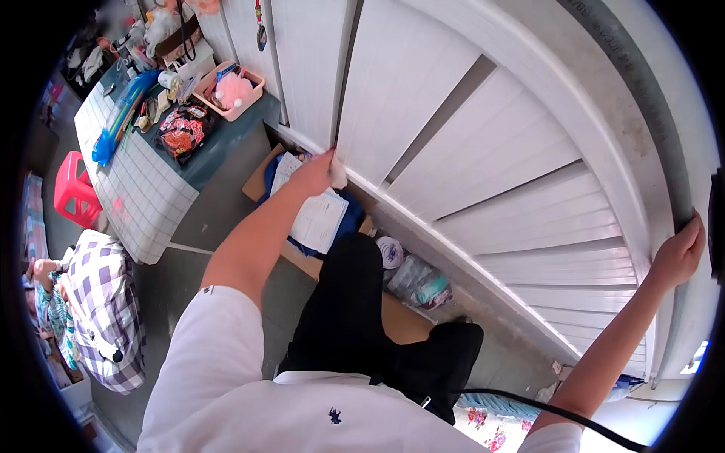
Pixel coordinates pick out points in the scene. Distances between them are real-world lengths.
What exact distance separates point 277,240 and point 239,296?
5.58 inches

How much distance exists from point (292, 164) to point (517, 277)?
82.6 centimetres

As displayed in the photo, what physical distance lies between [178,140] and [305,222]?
514 mm

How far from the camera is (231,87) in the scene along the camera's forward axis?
333 millimetres

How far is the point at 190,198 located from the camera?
0.391 metres

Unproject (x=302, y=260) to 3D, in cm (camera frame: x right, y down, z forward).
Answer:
(-28.9, 14.0, 91.6)

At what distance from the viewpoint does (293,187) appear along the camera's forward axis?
1.430 feet

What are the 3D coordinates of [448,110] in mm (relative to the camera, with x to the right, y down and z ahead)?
(97, -150, 262)

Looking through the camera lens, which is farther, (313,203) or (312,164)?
(313,203)

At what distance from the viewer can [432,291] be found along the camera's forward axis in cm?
102.6

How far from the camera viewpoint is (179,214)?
381 millimetres

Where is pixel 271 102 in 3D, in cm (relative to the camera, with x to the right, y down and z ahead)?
(-24.2, -29.4, 45.5)

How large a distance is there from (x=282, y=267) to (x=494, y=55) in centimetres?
99.9

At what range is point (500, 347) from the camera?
123.2 cm

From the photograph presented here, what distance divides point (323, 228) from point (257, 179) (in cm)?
29.9

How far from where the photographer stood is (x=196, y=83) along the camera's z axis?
0.324 metres

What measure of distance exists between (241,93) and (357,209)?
611 mm

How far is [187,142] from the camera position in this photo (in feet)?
1.106

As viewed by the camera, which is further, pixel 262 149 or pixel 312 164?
pixel 262 149

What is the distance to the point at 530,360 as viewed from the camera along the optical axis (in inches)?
49.15
